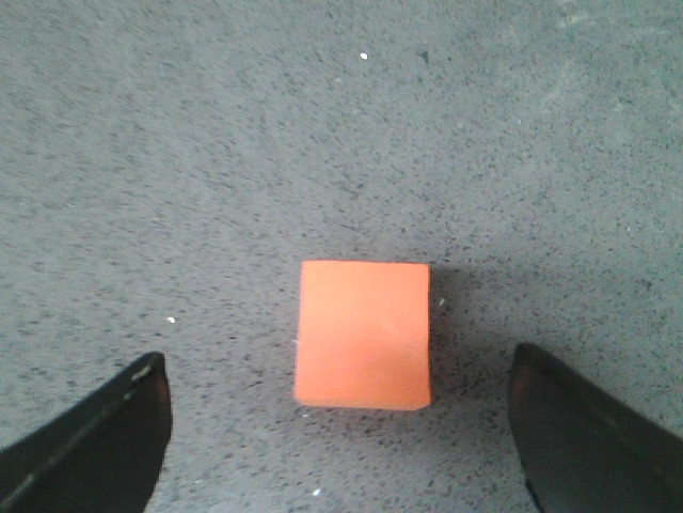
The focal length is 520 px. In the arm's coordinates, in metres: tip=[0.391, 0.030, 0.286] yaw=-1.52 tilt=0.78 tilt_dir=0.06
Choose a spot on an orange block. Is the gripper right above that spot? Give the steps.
Orange block: at (364, 314)
Where the gripper would land: (353, 440)
Gap right in the image ~ 0.006 m
Gap up in the image ~ 0.049 m
Image right, in the arm's axes = (cos(yaw), sin(yaw)) = (cos(-1.52), sin(-1.52)) = (0.051, -0.999)
Image up, in the arm's axes = (-sin(yaw), cos(yaw)) = (0.999, 0.051)
Move = gap right * image right + gap up * image up = 0.006 * (0.051, -0.999) + 0.049 * (0.999, 0.051) = (0.049, -0.003) m
New position = tip + move = (0.391, 0.030) + (0.049, -0.003) = (0.440, 0.027) m
Distance to move = sqrt(0.049**2 + (-0.003)**2) = 0.049 m
Lined up (within 0.02 m)? 0.049 >= 0.02, so no
